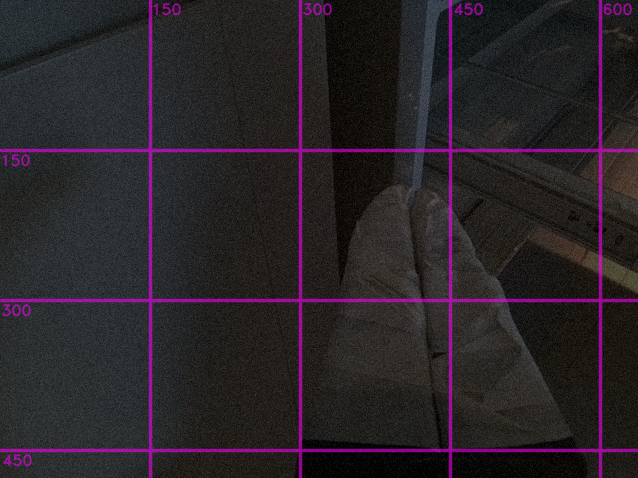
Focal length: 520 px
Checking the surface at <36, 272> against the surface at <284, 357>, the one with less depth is the surface at <36, 272>.
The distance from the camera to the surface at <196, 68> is 20.3 centimeters.
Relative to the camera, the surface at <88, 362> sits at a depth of 23.2 centimeters.
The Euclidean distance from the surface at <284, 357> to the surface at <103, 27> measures 25.1 centimeters.
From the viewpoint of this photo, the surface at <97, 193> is 19.8 centimeters away.
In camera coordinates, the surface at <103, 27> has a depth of 17.6 centimeters.
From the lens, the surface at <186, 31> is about 19.3 centimeters away.
